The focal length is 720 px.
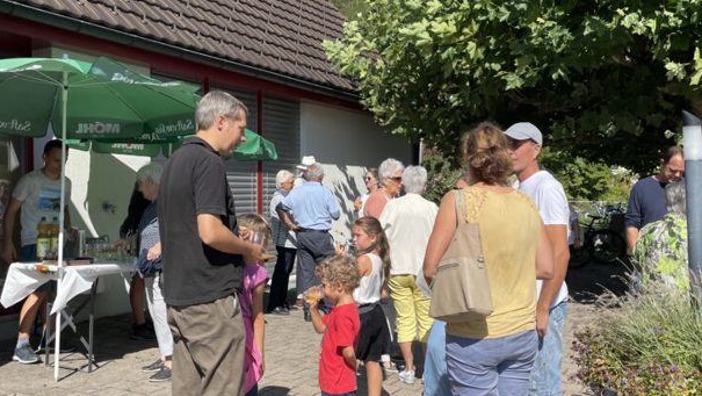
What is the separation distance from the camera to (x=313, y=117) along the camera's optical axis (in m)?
12.0

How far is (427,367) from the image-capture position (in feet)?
16.0

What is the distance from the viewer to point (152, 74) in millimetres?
8837

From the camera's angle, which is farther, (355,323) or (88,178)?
(88,178)

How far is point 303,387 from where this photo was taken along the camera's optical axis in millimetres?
5665

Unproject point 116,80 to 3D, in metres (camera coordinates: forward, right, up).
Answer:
(5.35, -1.74, 0.87)

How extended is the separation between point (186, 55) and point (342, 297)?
549 cm

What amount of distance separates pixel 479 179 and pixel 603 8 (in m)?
5.44

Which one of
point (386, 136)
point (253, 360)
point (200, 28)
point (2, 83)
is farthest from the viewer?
point (386, 136)

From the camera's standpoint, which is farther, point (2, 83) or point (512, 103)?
point (512, 103)

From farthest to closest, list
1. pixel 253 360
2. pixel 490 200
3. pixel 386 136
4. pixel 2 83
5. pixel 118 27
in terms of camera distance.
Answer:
pixel 386 136 → pixel 118 27 → pixel 2 83 → pixel 253 360 → pixel 490 200

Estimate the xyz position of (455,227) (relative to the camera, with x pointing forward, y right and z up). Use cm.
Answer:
(310, 45, -13)

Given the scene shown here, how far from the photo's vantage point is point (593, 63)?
8.01 metres

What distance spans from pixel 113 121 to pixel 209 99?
13.3 ft

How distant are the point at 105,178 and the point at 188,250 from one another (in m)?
5.52

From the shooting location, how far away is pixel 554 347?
3.69m

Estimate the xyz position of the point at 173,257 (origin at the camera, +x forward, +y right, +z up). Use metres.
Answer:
(3.27, -0.81, -0.27)

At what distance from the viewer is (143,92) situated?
6.58m

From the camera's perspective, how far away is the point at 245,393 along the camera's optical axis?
3.62 m

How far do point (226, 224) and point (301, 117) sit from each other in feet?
27.8

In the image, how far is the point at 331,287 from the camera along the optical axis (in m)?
3.89

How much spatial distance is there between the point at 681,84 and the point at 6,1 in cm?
703

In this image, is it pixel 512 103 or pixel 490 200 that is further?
pixel 512 103
